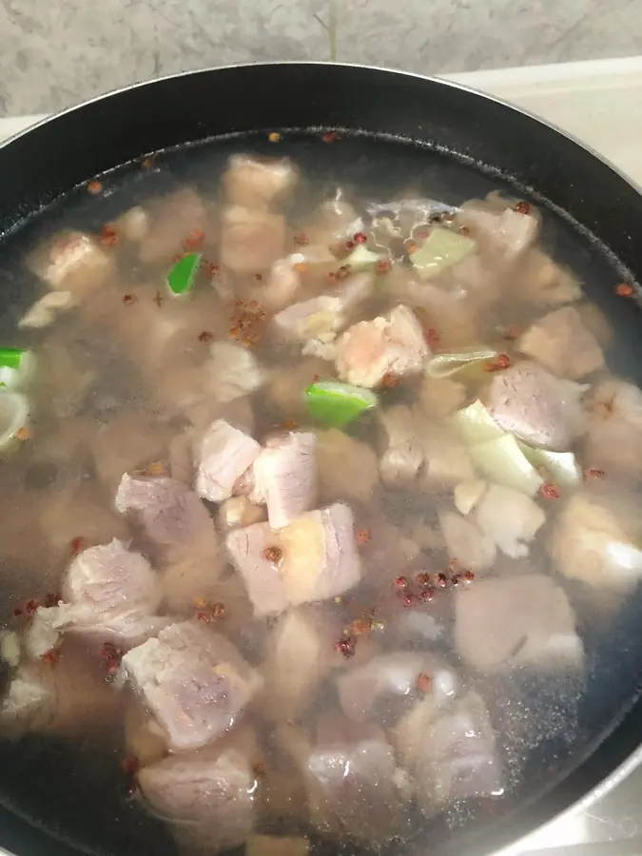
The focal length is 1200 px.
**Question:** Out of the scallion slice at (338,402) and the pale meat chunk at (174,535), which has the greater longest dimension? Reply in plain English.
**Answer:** When the scallion slice at (338,402) is compared to the pale meat chunk at (174,535), the one with the greater longest dimension is the pale meat chunk.

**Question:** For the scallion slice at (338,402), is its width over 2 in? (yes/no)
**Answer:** no

